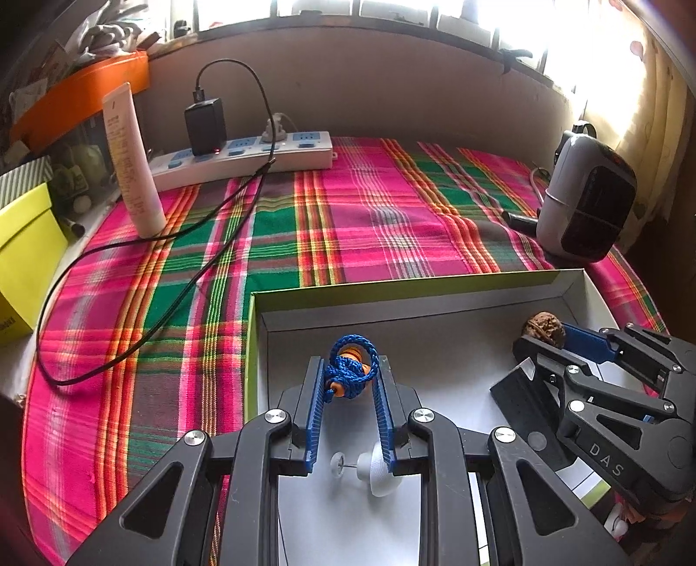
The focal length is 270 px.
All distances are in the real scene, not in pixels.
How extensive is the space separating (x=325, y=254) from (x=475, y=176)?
264 millimetres

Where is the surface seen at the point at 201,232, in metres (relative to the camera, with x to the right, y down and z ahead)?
(-0.127, -0.055, 0.203)

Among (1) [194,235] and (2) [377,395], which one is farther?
(1) [194,235]

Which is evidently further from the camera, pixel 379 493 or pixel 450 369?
pixel 450 369

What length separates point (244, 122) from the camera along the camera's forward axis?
370 millimetres

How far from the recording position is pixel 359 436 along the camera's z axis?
11.5cm

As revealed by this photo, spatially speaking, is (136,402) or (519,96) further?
(519,96)

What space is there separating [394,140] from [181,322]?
38.5 cm

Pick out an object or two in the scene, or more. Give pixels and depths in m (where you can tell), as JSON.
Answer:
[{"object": "black wedge", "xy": [522, 396], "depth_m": 0.107}, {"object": "yellow box", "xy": [22, 257]}, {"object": "walnut", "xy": [544, 330], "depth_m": 0.131}, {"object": "pin", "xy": [374, 470], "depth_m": 0.085}, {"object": "cream tube", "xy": [131, 161]}, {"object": "plaid cloth", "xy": [348, 227], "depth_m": 0.211}]

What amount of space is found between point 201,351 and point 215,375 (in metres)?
0.019

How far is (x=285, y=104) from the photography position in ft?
1.186

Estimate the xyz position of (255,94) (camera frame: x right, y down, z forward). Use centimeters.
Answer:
(-15.6, -33.8, 33.8)

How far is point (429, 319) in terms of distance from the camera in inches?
6.20

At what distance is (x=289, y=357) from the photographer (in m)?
0.138

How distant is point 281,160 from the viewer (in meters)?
0.262

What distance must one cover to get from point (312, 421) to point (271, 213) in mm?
189

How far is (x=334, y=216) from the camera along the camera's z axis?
220 mm

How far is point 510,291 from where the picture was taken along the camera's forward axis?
0.509ft
